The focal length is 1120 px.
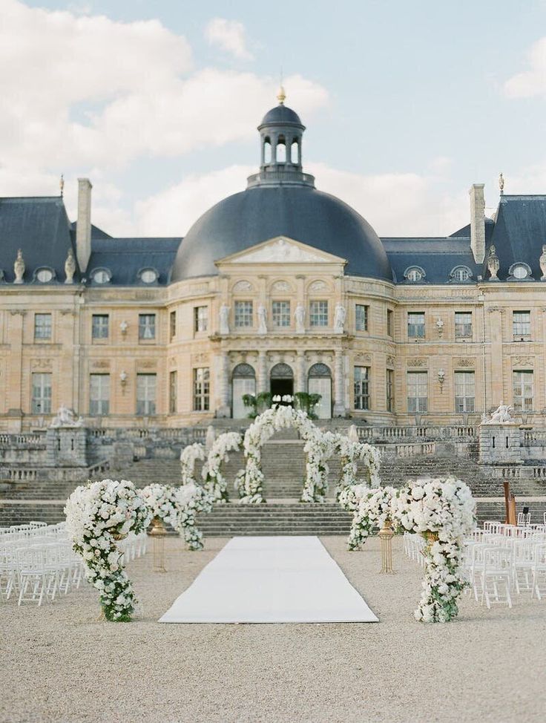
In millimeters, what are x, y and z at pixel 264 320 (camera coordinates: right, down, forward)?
(-355, -1714, 46781)

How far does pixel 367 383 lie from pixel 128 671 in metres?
38.4

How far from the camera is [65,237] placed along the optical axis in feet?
169

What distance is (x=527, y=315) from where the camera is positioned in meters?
49.8

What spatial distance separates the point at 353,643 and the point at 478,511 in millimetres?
16480

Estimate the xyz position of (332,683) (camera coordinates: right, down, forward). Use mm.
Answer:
(504, 2716, 9492)

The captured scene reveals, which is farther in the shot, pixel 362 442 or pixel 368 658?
pixel 362 442

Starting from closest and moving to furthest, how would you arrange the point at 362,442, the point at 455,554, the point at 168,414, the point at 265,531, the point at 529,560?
1. the point at 455,554
2. the point at 529,560
3. the point at 265,531
4. the point at 362,442
5. the point at 168,414

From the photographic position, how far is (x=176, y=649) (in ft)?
36.2

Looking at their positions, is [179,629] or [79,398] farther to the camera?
[79,398]

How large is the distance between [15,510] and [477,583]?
48.6ft

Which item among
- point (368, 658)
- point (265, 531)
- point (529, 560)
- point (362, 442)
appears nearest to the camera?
point (368, 658)

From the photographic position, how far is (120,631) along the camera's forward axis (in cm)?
1222

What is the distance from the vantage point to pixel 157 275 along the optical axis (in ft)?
168

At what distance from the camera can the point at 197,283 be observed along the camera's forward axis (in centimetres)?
4819

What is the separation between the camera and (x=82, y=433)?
125ft

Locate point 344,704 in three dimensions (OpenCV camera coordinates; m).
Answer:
(0.56, 2.66, 8.73)

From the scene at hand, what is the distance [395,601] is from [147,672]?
5.44 m

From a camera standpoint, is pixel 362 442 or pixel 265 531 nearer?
pixel 265 531

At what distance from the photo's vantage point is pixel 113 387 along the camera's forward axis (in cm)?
4972

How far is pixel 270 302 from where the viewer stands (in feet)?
155

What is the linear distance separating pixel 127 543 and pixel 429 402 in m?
29.5

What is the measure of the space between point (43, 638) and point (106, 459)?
2594 cm
